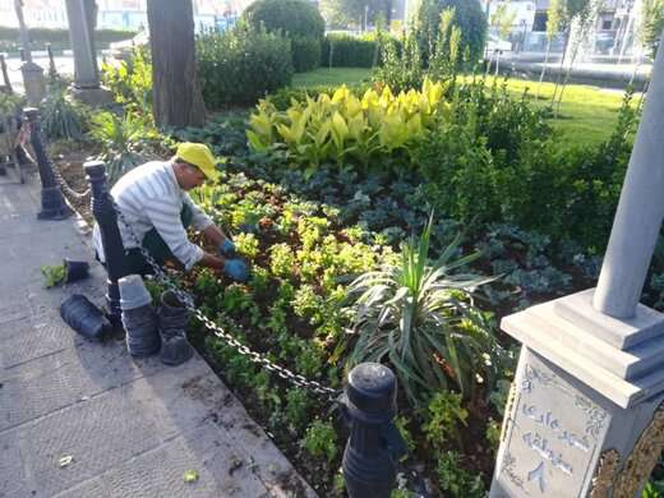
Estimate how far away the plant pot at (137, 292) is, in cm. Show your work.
Edge pixels: (133, 274), (133, 309)
True span ~ 20.4 cm
Apparent span = 309 - 274 = 35 px
Focal length ~ 520 px
Distance from the camera = focal length * true span / apparent span = 520 * 20.4 / 35 = 303.1 cm
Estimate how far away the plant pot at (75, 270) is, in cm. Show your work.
Edge pixels: (64, 271), (89, 271)
True span ~ 19.5 cm
Apparent span = 89 - 64 = 25 px
Distance from the camera = focal length * true span / apparent span = 520 * 19.5 / 25 = 405.6 cm
